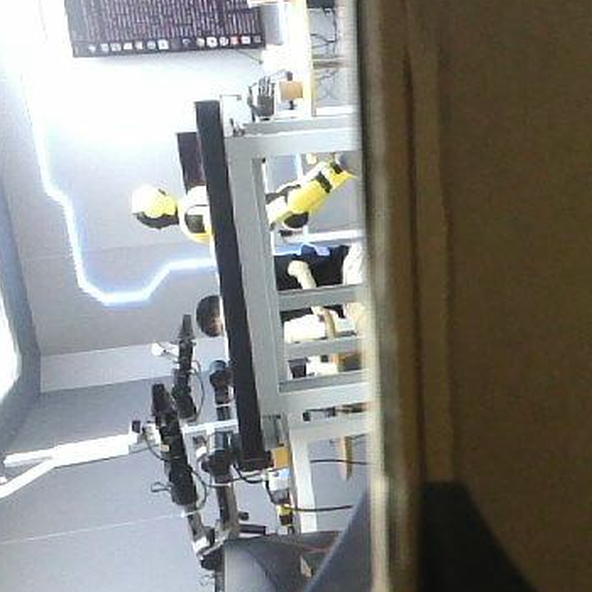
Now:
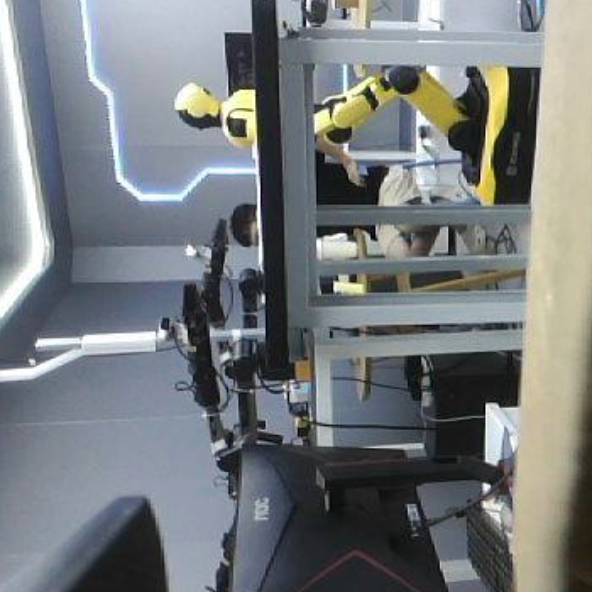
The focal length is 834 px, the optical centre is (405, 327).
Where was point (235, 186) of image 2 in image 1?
[198, 281]
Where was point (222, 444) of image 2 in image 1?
[204, 541]
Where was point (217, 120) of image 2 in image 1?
[175, 219]
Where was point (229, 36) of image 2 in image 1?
[181, 136]
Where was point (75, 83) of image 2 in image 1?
[31, 196]
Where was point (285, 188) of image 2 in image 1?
[244, 278]
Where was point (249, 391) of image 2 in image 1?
[227, 484]
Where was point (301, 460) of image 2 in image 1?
[285, 551]
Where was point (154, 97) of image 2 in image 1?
[111, 202]
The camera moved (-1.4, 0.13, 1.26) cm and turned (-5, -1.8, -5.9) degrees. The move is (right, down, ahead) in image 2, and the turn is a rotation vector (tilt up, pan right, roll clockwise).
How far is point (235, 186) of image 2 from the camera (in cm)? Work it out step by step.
Same point in image 1: (198, 281)
Lens distortion: small
Without the rotation = (198, 281) rotated by (5, 1.8, 5.9) degrees = (233, 188)
Parallax in x = 233 − 235 = -2 px, too small to triangulate
Depth by eye ≈ 519.5 cm
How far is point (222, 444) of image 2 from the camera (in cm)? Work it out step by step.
Same point in image 1: (204, 541)
Lens distortion: small
Without the rotation = (204, 541) rotated by (5, 1.8, 5.9) degrees = (218, 444)
Parallax in x = 218 − 222 = -4 px, too small to triangulate
Depth by eye ≈ 205.1 cm
